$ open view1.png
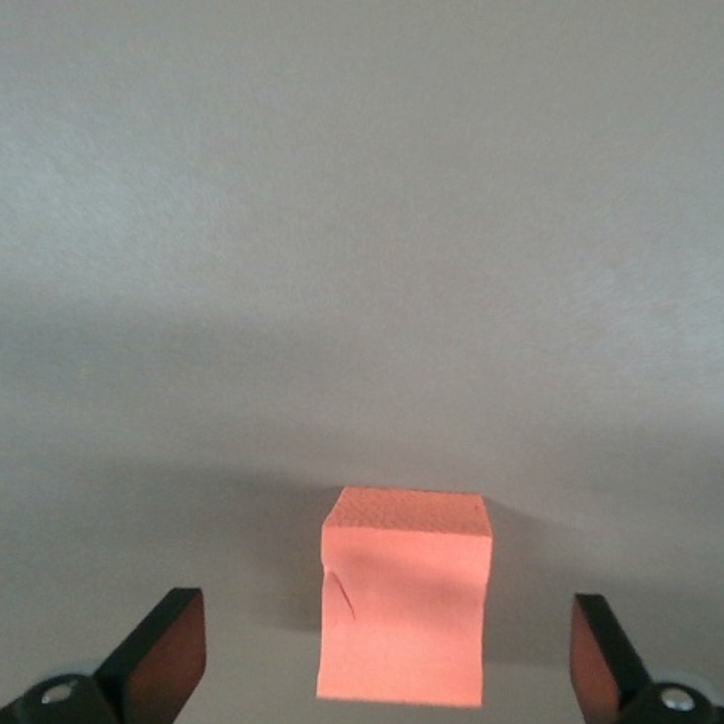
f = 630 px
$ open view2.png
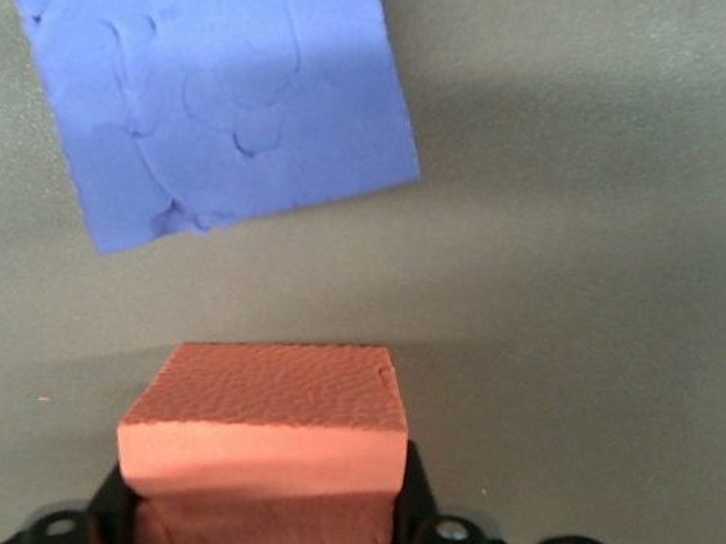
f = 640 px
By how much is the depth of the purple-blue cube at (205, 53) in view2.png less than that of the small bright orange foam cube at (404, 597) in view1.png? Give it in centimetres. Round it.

11

